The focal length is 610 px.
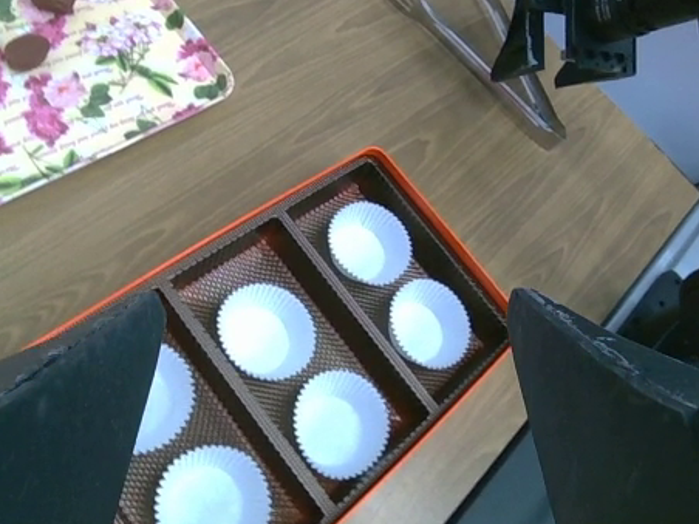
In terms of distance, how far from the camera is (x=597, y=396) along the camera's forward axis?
0.331ft

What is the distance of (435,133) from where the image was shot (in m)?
0.606

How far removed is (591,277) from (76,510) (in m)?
0.579

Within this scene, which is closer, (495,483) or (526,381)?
(526,381)

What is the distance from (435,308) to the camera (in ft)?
1.616

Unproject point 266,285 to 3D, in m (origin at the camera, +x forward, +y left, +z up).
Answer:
(0.444, 0.061, -0.017)

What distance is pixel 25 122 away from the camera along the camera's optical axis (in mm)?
456

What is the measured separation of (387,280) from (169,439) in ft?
0.656

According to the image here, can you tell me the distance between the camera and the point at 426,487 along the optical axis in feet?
1.517

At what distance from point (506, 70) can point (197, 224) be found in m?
0.344

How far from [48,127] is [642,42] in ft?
2.210

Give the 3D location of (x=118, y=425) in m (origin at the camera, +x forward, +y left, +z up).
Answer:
(0.122, 0.047, -0.033)

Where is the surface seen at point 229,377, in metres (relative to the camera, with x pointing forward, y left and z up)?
(0.396, 0.078, -0.075)

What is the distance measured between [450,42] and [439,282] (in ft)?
1.000

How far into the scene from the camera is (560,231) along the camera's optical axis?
0.615 metres

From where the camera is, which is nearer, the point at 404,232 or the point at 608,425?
the point at 608,425

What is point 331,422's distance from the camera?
42.8 cm

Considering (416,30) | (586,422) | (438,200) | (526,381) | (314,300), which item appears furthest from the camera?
(416,30)

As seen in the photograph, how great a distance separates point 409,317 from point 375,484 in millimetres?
136

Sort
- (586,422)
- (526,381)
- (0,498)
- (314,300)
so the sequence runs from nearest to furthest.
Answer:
1. (0,498)
2. (586,422)
3. (526,381)
4. (314,300)

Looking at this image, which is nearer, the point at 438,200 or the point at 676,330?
the point at 676,330

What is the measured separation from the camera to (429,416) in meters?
0.435

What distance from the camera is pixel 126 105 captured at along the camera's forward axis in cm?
49.3
